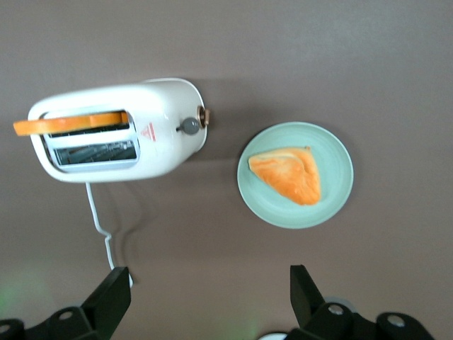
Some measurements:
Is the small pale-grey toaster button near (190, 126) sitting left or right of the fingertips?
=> Left
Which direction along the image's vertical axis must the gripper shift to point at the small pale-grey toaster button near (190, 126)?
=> Up
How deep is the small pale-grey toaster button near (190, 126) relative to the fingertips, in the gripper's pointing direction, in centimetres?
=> 21.8 cm
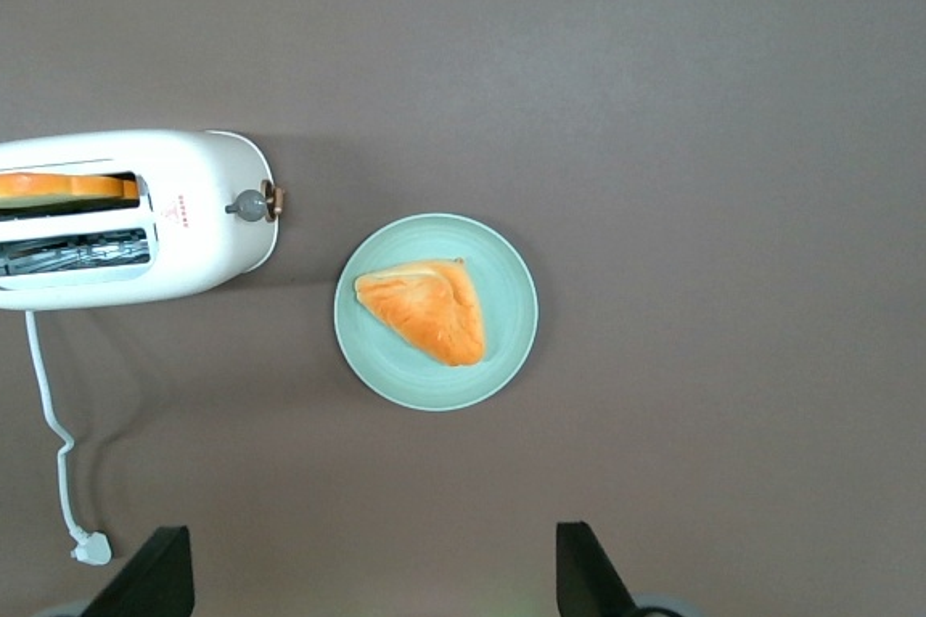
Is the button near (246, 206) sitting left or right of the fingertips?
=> Left
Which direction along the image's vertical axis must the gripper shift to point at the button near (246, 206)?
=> Up
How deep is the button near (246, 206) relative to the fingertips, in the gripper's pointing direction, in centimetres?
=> 32.9 cm
